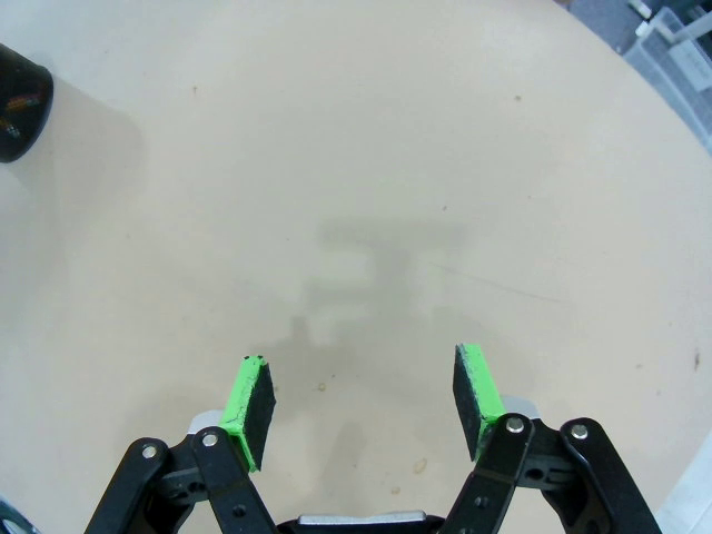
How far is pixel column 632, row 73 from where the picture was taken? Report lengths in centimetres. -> 20.9 centimetres.
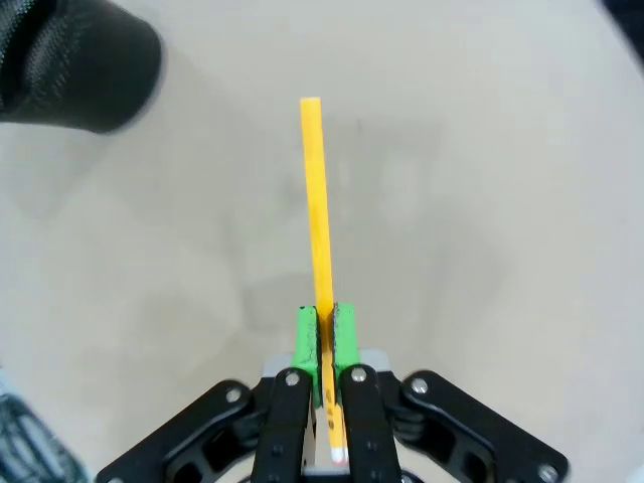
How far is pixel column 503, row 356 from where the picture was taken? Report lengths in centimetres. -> 21.7 centimetres.
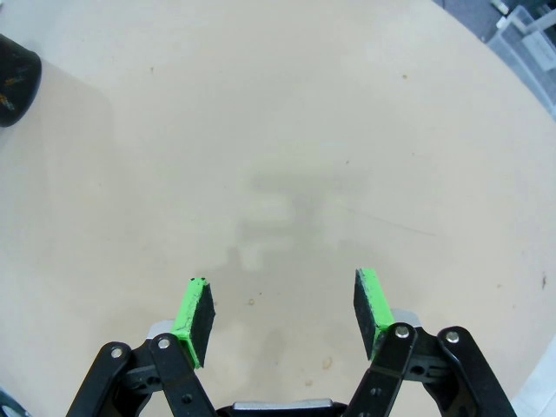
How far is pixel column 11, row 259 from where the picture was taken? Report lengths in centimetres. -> 21.6 centimetres.
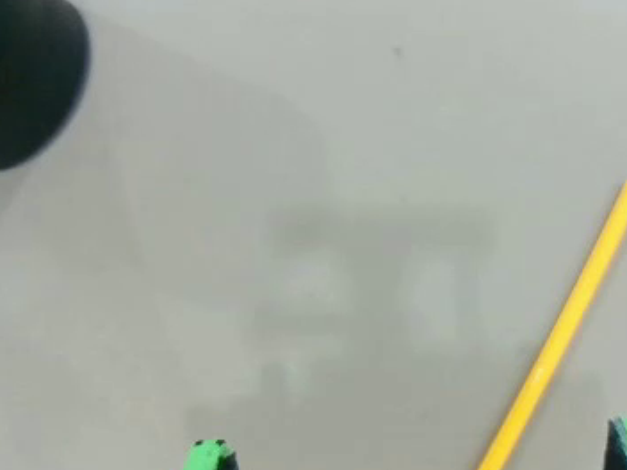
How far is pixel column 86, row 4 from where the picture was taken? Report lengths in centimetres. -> 25.2 centimetres.
